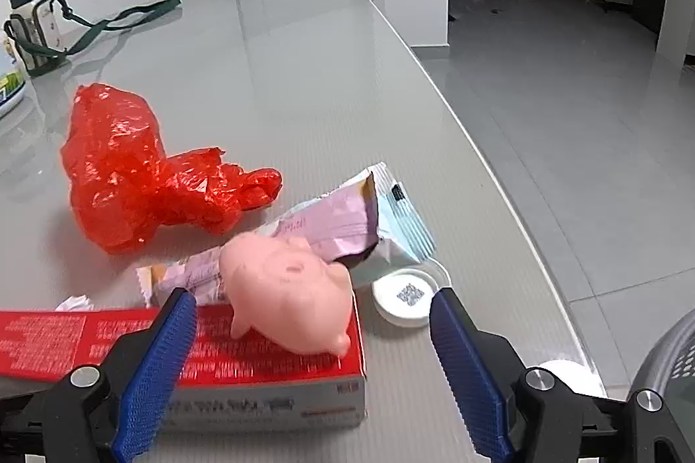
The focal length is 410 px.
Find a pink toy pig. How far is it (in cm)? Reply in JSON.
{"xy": [283, 291], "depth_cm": 11.6}
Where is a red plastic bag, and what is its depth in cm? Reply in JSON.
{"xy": [129, 190], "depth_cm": 20.4}
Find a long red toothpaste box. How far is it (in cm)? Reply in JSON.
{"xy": [246, 384], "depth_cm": 12.4}
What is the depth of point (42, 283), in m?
0.237
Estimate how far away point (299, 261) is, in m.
0.127
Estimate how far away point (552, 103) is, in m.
1.748
